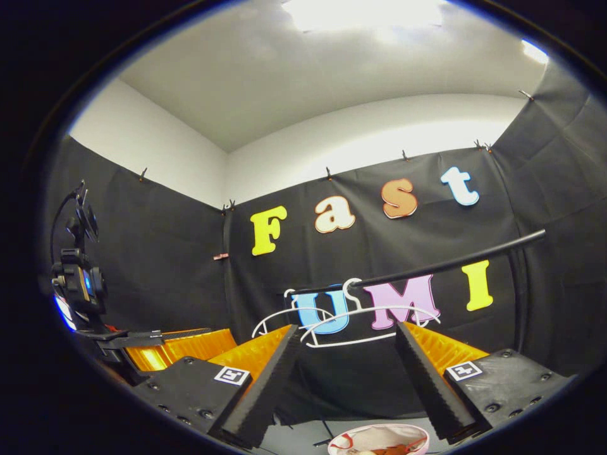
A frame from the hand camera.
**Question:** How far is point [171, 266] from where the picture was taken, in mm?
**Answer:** 998 mm or so.

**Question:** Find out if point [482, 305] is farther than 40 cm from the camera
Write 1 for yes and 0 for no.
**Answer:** 1

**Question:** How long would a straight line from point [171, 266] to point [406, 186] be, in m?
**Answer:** That's roughly 1.482 m.

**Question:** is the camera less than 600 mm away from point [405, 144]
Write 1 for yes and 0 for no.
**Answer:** 0

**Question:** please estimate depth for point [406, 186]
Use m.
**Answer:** The camera is 1.029 m from point [406, 186].

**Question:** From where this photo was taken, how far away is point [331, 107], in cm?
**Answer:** Estimated at 200.3 cm.

